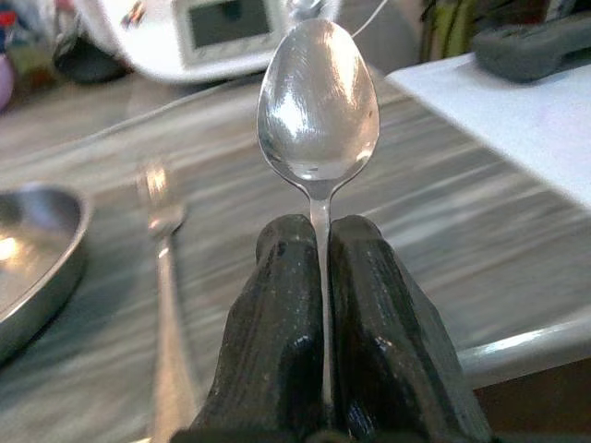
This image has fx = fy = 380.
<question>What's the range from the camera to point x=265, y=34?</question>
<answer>424 mm</answer>
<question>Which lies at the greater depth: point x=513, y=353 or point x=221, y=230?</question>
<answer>Point x=221, y=230</answer>
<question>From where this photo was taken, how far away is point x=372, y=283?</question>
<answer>67 mm</answer>
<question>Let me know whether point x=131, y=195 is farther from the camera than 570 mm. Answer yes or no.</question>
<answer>No</answer>
